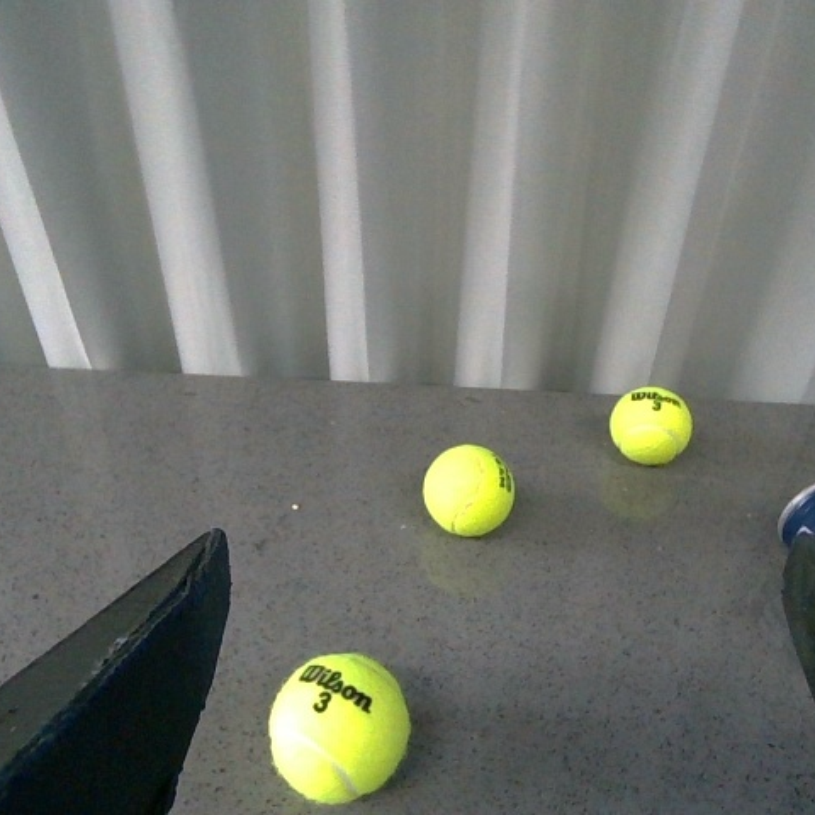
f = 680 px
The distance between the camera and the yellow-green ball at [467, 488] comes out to 481 millimeters.
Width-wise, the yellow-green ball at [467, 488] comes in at 66 millimeters.
